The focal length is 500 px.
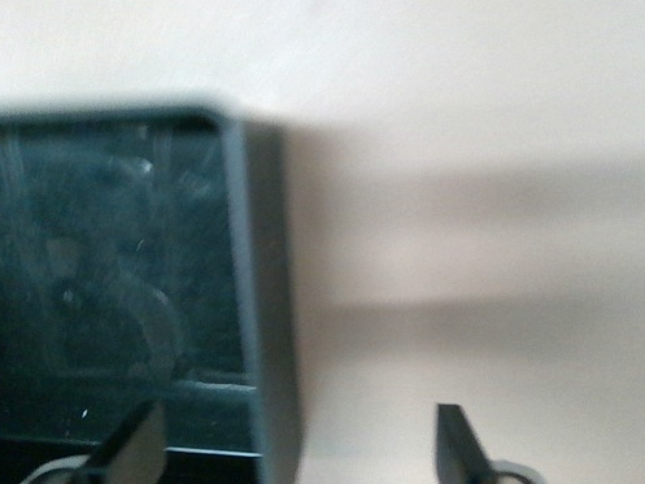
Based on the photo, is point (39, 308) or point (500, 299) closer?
point (500, 299)

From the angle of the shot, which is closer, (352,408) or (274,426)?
(274,426)

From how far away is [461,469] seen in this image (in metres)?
0.116

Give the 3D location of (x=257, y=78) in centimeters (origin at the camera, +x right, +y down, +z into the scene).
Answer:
(-3.6, -9.0, 27.7)

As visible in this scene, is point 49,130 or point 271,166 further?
point 49,130

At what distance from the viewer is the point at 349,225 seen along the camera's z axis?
288mm

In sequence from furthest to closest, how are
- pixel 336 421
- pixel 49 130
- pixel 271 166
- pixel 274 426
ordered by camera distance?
pixel 336 421
pixel 49 130
pixel 271 166
pixel 274 426

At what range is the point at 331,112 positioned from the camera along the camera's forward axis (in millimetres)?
275

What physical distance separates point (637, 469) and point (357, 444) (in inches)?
6.67

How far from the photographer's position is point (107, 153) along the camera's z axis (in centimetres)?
29.0

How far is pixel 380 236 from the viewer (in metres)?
0.287

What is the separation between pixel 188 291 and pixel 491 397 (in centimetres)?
19.2

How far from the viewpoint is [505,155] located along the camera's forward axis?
0.868 ft

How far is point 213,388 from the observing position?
1.033 ft

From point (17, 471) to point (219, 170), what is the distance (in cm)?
23.2

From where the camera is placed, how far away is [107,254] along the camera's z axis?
306 mm

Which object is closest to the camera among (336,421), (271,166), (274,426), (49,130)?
(274,426)

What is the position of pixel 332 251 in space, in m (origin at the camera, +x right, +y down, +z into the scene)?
(0.006, 0.005, 0.293)

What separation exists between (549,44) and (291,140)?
14.3cm

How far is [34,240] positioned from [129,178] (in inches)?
3.06

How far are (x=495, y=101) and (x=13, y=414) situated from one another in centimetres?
36.5

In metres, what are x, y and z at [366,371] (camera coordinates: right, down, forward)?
(0.027, 0.080, 0.308)

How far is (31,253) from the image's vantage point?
31.4 cm
